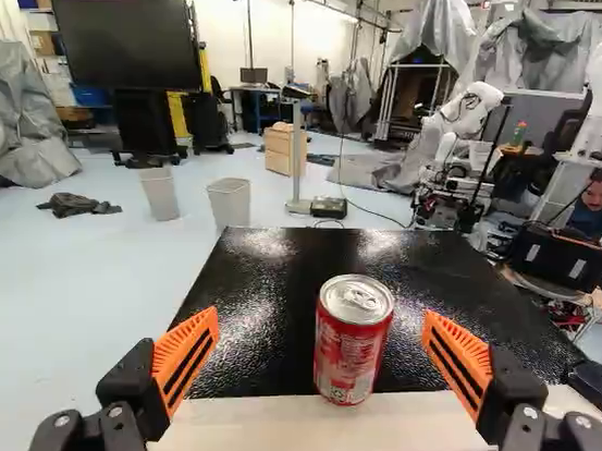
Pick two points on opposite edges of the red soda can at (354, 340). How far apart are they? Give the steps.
True size ≈ 5.3 cm
Edge pixels: (316, 331), (383, 348)
Size in the image = √((383 - 316)² + (348 - 331)²) = 69 px
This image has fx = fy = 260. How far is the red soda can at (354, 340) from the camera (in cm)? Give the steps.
Distance from the camera = focal length × true size / size in the image = 260 × 5.3 / 69 = 20.0 cm
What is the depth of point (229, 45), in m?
5.879
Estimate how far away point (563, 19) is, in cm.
283.1
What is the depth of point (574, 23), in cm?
285.5
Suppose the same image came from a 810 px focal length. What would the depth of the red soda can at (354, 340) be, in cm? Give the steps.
Distance from the camera = focal length × true size / size in the image = 810 × 5.3 / 69 = 62.2 cm
